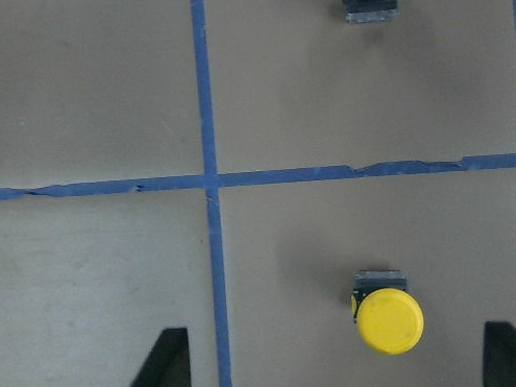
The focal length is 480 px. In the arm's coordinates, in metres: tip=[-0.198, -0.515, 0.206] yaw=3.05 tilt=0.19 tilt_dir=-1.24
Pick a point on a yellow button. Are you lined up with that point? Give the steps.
Yellow button: pixel (391, 319)
Going straight down, the gripper lands at: (336, 255)
Gap right in the picture: about 0.032 m
Gap up in the picture: about -0.027 m
Picture right, in the arm's axes = (cos(yaw), sin(yaw)) = (cos(3.05), sin(3.05)) = (-0.996, 0.091)
Picture up, in the arm's axes = (-sin(yaw), cos(yaw)) = (-0.091, -0.996)
Move = gap right * picture right + gap up * picture up = 0.032 * (-0.996, 0.091) + (-0.027) * (-0.091, -0.996) = (-0.029, 0.030) m
Goal = tip + move = (-0.198, -0.515) + (-0.029, 0.030) = (-0.227, -0.485) m
Length of the move = sqrt((-0.029)^2 + 0.030^2) = 0.042 m
Lined up (within 0.02 m)? 0.042 >= 0.02, so no
